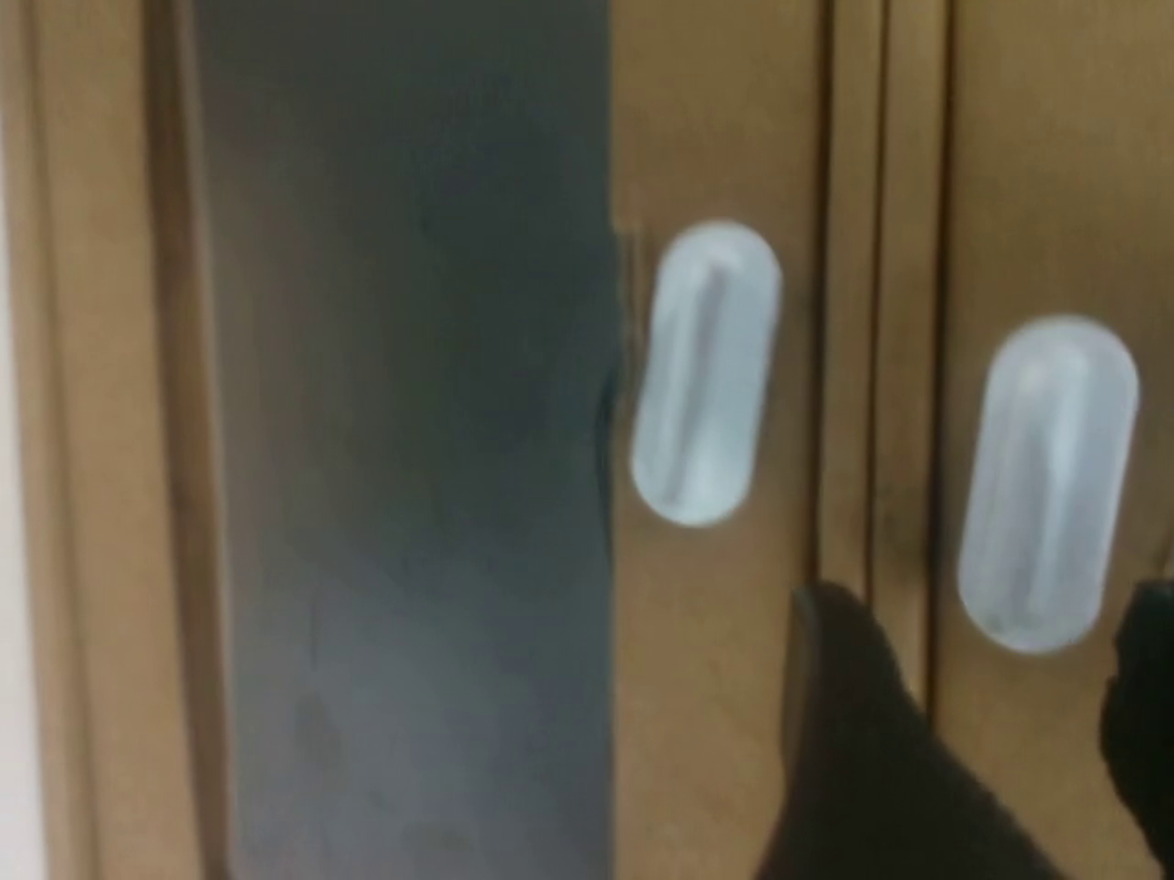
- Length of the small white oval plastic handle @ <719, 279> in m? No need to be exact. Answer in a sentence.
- I'd say 0.04 metres.
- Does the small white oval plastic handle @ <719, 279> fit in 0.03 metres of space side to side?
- yes
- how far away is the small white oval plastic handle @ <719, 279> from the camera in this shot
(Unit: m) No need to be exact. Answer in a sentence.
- I'd estimate 0.13 metres.
